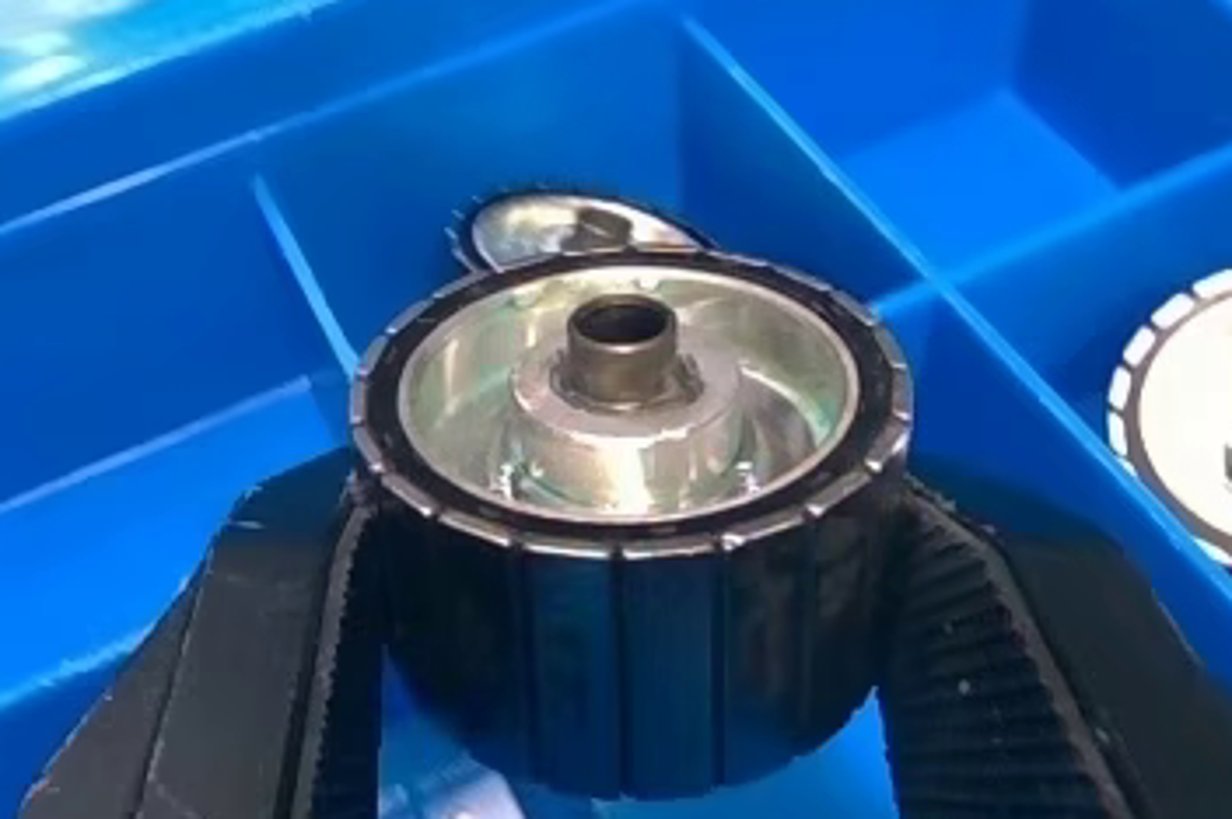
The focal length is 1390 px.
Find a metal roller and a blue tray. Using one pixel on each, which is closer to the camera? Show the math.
Metal roller: at (631, 456), depth ≈ 8.4 cm
Blue tray: at (173, 215), depth ≈ 15.4 cm
Depths: 8.4 < 15.4
Answer: metal roller
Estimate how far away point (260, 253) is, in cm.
16.2
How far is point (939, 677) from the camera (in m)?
0.081
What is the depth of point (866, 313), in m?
0.094
